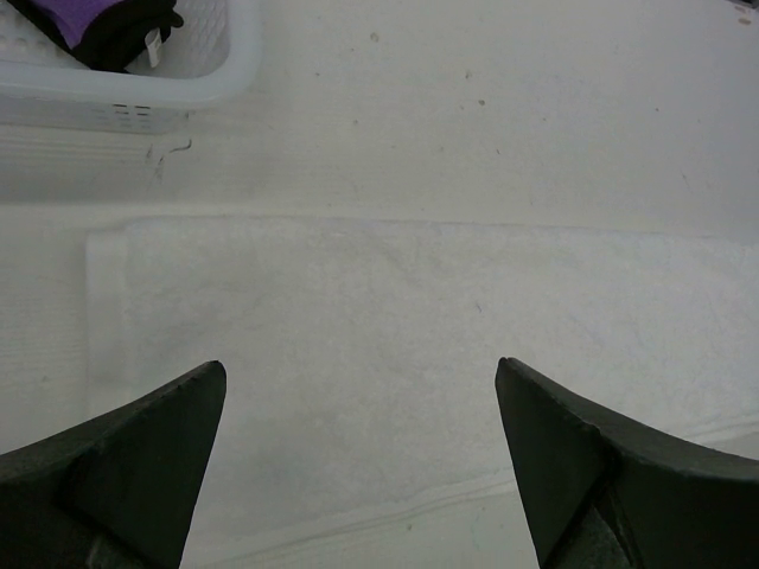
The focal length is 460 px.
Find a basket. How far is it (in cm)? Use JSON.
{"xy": [211, 56], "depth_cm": 23.7}
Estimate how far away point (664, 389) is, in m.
0.438
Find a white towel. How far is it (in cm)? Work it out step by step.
Location: (359, 334)
Endpoints: (423, 223), (423, 503)
Span in the image = 503 - 223 = 280 px
Physical span ≈ 20.2 cm
Distance from the camera = focal length × physical span / span in the image = 460 × 20.2 / 280 = 33.2 cm
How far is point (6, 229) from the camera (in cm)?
24.9
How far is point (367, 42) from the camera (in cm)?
37.0
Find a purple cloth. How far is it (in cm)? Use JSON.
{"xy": [75, 24], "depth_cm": 24.5}
